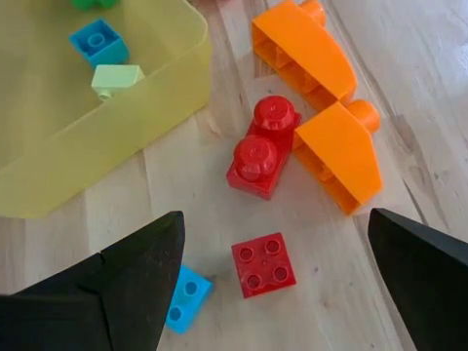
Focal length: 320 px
Q1. Is the breadth of the small red brick @ column 264, row 263 smaller than 8 centimetres? Answer yes or no.
A1. Yes

Q2. Need depth of the small red brick @ column 264, row 263 from the camera.
A2. Depth: 18.6 centimetres.

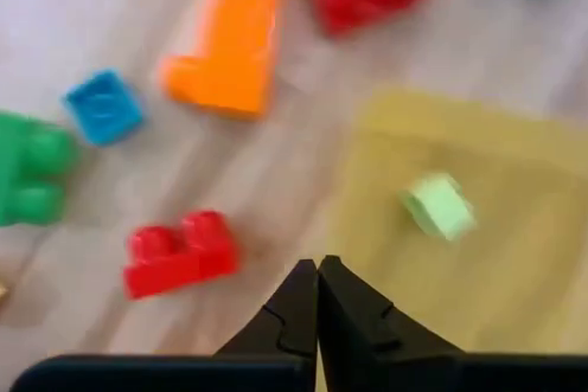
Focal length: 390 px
Q3. Need depth of the green brick @ column 20, row 168 from the camera.
A3. Depth: 21.4 centimetres.

